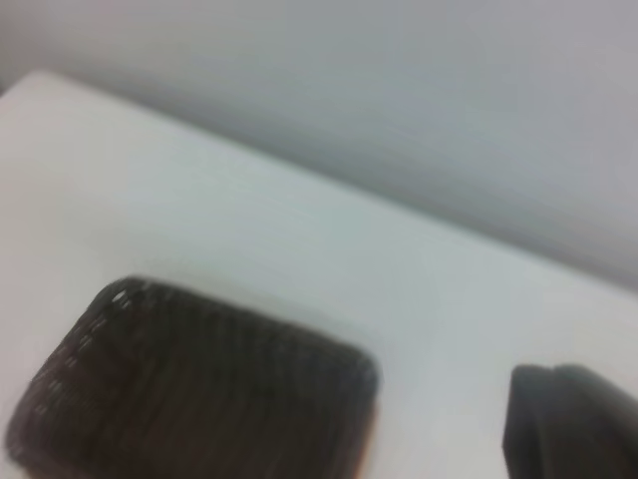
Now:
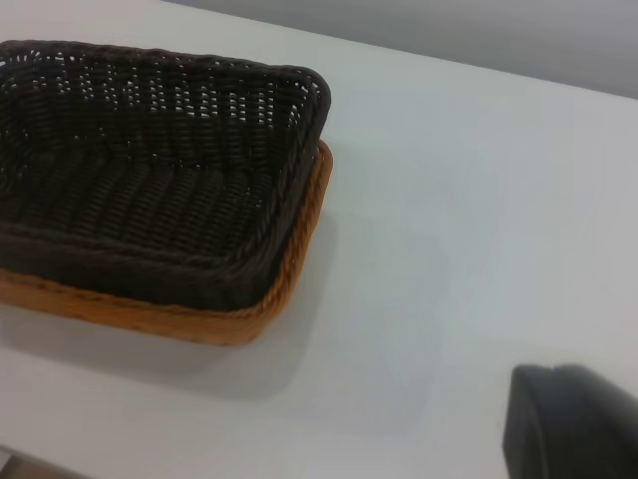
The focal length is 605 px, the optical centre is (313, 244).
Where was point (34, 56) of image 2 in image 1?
[152, 287]
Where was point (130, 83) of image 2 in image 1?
[226, 316]
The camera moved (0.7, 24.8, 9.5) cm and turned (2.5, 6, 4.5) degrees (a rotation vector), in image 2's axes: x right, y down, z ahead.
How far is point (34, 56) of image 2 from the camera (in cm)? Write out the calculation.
In image 1: (152, 287)
Lens distortion: small
Corrected for the turn = (152, 287) rotated by (-2.5, -6, -4.5) degrees = (86, 331)
Shift in y = 331 - 56 = 275 px
Pixels from centre = 331 - 244 = 87 px
Depth = (focal length · move down - pixels from centre · move ahead) / shift = (605 · 24.8 - 87 · 9.5) / 275 = (15004 - 826.5) / 275 = 14177.5 / 275 = 51.6 cm
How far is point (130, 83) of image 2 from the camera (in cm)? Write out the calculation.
In image 1: (226, 316)
Lens distortion: small
Corrected for the turn = (226, 316) rotated by (-2.5, -6, -4.5) degrees = (167, 354)
Shift in y = 354 - 83 = 271 px
Pixels from centre = 354 - 244 = 110 px
Depth = (focal length · move down - pixels from centre · move ahead) / shift = (605 · 24.8 - 110 · 9.5) / 271 = (15004 - 1045) / 271 = 13959 / 271 = 51.5 cm
